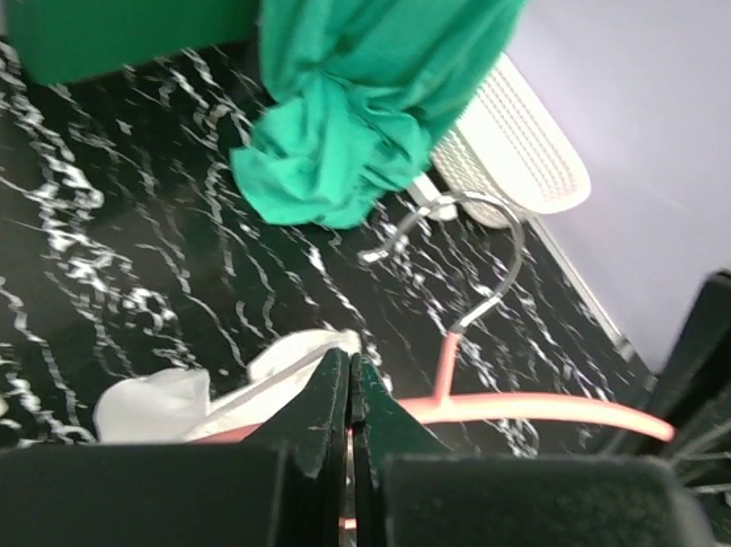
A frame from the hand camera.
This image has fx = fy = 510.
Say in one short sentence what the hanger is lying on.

The hanger is lying on a dark surface with a marble pattern.

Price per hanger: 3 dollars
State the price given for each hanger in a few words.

3 dollars

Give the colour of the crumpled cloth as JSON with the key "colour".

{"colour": "green"}

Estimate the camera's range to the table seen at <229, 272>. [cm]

roughly 51.5 cm

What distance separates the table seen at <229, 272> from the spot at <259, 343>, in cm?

roughly 8.0 cm

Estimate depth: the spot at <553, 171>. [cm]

roughly 82.4 cm

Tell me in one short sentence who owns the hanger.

I can't tell from the photo who owns the hanger.

